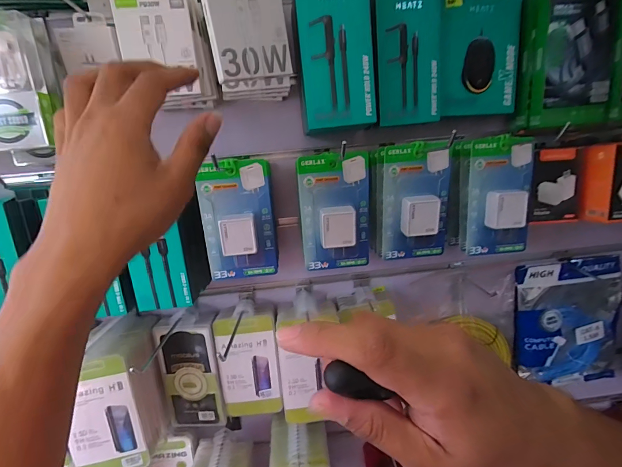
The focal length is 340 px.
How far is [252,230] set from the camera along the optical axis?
0.403m

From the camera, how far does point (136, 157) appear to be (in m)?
0.217

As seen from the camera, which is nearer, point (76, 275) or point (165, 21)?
point (76, 275)

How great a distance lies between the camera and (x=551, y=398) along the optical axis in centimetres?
20.5

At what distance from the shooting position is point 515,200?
0.413m

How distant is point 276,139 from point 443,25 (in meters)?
0.257

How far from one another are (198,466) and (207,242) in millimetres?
345

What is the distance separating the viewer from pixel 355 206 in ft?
1.384

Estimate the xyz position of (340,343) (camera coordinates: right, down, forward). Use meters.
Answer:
(0.014, 0.052, 0.161)

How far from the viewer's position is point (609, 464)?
19.6cm

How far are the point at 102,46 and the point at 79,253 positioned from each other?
35.1 cm

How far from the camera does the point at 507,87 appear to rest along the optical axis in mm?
441

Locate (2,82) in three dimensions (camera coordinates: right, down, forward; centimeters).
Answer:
(-33.8, -16.6, 37.6)

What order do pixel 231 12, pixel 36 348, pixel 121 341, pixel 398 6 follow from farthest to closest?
pixel 121 341 → pixel 398 6 → pixel 231 12 → pixel 36 348

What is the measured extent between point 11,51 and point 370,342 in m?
0.481

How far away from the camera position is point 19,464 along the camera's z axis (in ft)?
0.610

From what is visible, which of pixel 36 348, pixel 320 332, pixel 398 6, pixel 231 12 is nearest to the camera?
pixel 320 332

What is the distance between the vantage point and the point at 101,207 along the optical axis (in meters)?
0.206

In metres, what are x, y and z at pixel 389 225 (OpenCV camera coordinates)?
(0.100, -0.011, 0.438)

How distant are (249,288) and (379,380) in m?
0.429

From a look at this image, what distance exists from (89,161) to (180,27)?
0.240 meters

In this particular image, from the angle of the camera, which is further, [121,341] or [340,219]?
[121,341]

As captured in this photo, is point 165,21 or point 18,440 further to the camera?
point 165,21
